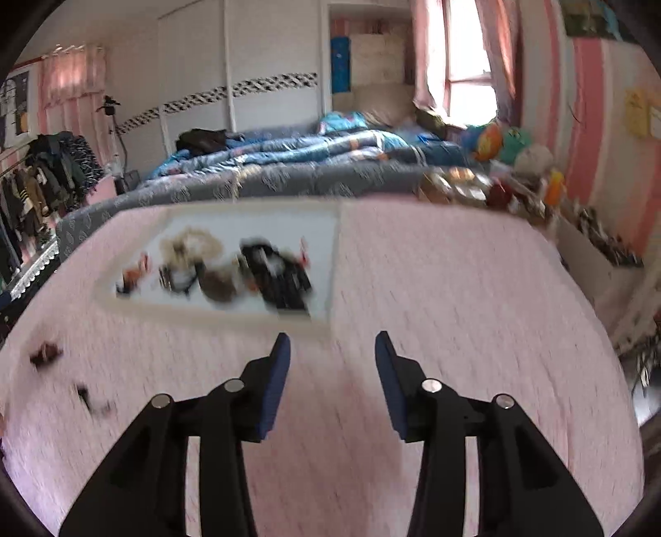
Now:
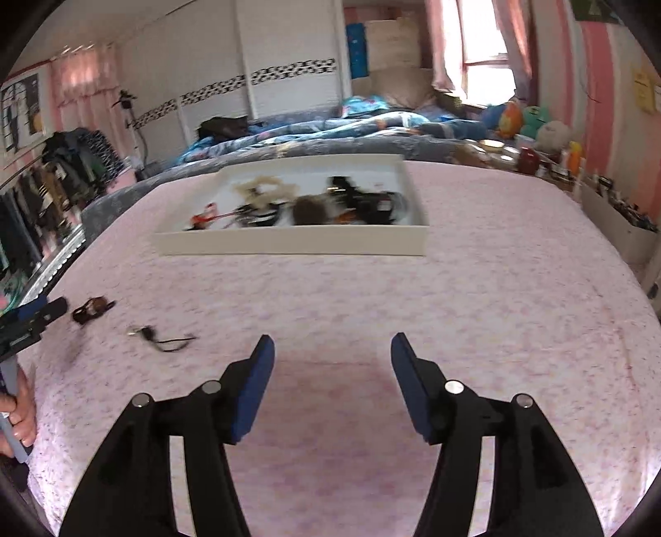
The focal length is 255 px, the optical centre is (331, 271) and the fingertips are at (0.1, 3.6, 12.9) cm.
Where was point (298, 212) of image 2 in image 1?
[208, 286]
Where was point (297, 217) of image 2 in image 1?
[207, 291]
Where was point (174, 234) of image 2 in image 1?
[105, 296]
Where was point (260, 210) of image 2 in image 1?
[182, 273]
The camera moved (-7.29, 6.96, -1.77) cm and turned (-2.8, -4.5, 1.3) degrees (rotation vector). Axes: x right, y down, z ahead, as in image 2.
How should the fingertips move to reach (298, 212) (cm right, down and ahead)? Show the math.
Match in image 1: (208, 286)
Lens distortion: too large to triangulate
Depth ≈ 27.2 cm
Right of the camera ≈ -3.6 cm
Down from the camera ≈ -6.5 cm
From the fingertips = (right, down, depth) - fingertips = (-3.6, -6.5, 27.2) - (0.1, 3.6, 12.9) = (-3.7, -10.1, 14.3) cm
Between the fingers? no
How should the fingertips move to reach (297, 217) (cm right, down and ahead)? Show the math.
Match in image 1: (207, 291)
Lens distortion: too large to triangulate
Depth ≈ 27.6 cm
Right of the camera ≈ -3.8 cm
Down from the camera ≈ -6.0 cm
From the fingertips = (right, down, depth) - fingertips = (-3.8, -6.0, 27.6) - (0.1, 3.6, 12.9) = (-3.9, -9.6, 14.7) cm
Between the fingers? no
